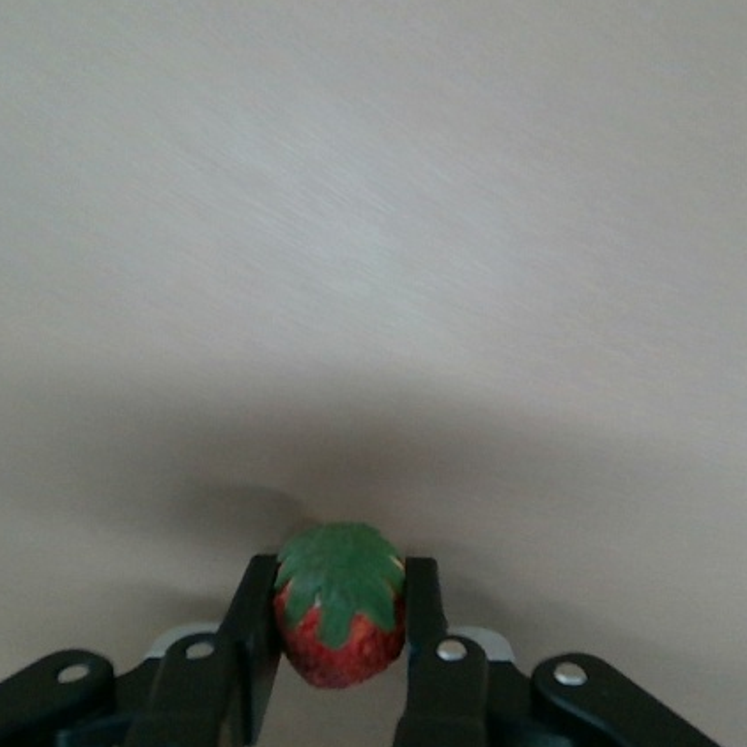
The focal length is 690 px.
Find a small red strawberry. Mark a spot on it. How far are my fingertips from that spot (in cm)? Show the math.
Where the fingertips would meet: pixel (341, 598), depth ≈ 16.4 cm
Small red strawberry: pixel (337, 604), depth ≈ 13.0 cm
Forward = object depth − fingertip depth = 13.0 − 16.4 = -3.4 cm
Right of the fingertips ≈ 0.1 cm
Down from the fingertips ≈ -1.2 cm
Straight-line distance = √(forward² + right² + down²) = √((-3.4)² + 0.1² + (-1.2)²) = 3.6 cm
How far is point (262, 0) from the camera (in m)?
0.167
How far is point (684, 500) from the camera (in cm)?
17.3
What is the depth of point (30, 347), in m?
0.167
